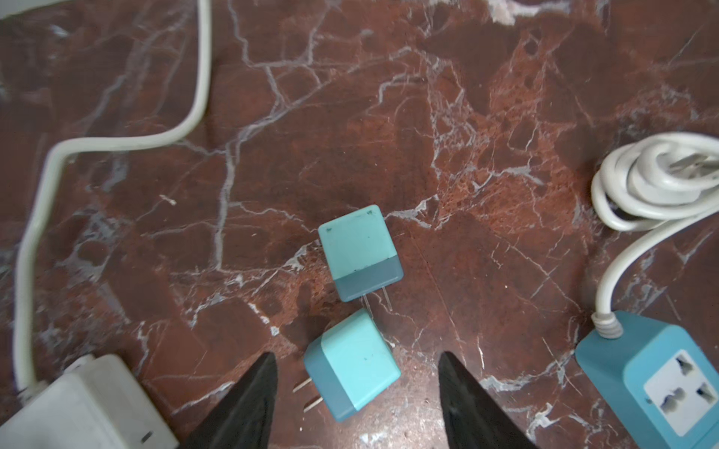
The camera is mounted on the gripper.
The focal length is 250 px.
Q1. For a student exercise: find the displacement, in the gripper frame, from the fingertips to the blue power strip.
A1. 0.172 m right; 0.052 m down; 0.029 m forward

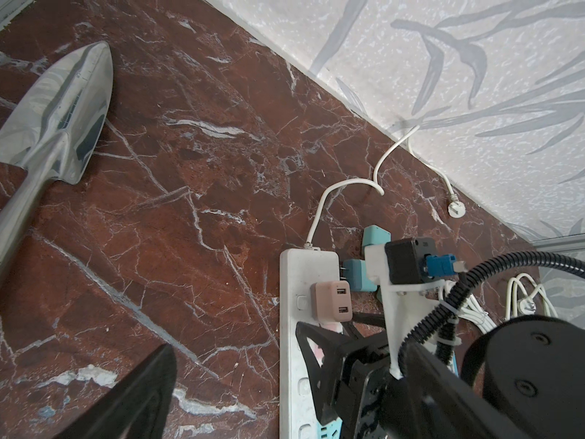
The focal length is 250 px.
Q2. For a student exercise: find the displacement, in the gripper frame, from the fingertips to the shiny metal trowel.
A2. 0.235 m left; 0.043 m up; 0.179 m forward

